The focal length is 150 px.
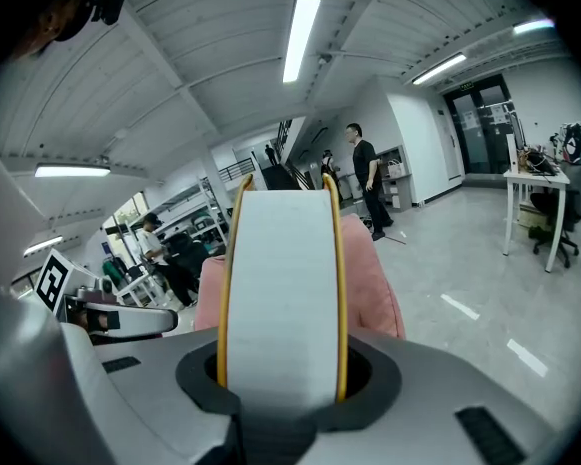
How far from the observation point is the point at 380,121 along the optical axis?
2544 millimetres

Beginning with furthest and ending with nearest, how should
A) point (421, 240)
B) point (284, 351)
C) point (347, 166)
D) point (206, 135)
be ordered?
point (347, 166), point (206, 135), point (421, 240), point (284, 351)

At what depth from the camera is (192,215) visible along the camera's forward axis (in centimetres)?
263.9

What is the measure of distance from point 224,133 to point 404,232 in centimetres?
370.0

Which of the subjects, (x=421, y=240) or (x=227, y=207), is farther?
(x=227, y=207)

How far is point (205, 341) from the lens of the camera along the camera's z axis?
2.39 inches

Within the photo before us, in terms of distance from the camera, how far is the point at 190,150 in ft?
8.57

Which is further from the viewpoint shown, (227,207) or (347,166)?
(347,166)

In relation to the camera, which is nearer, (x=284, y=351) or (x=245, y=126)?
(x=284, y=351)

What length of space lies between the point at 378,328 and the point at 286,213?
33.5cm

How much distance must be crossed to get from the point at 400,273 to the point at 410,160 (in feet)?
8.13

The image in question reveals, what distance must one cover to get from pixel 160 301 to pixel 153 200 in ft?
9.48

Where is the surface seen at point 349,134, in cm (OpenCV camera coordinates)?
(85.5, -144.8, 194.0)

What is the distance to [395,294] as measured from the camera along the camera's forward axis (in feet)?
3.53

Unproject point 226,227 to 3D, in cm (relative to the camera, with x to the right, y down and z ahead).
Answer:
(-135.0, -11.7, 304.8)

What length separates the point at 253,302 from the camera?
0.06m

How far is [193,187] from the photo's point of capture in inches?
97.42

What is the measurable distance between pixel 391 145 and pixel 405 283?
9.607 ft

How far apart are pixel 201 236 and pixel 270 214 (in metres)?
3.16

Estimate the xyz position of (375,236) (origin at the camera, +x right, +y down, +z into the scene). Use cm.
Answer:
(130.7, 4.7, 213.9)

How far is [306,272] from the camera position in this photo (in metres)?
0.07

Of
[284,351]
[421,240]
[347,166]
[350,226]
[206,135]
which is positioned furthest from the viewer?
[347,166]

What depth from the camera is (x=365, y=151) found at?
1828mm
